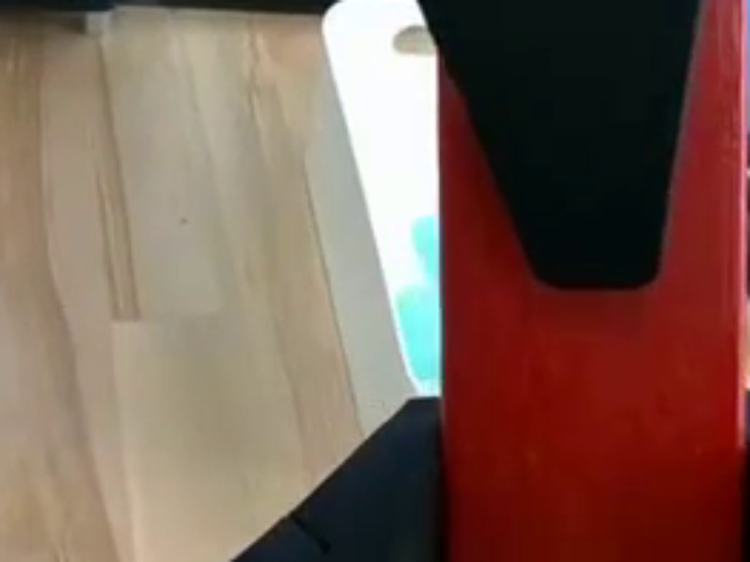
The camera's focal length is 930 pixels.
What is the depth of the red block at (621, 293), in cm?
8.9
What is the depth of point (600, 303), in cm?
8.8
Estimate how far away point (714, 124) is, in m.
0.087
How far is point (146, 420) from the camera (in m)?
0.355
